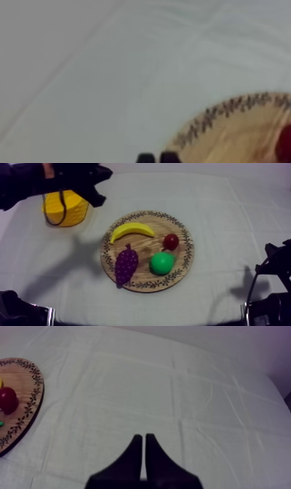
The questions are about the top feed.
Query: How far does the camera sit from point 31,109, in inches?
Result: About 25.0 in.
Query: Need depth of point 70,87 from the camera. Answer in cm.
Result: About 63.4 cm.
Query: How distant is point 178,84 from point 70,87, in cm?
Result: About 21.9 cm.
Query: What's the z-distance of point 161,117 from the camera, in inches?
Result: About 20.5 in.
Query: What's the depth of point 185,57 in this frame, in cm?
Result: About 58.4 cm.
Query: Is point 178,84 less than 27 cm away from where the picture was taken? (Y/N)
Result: N.
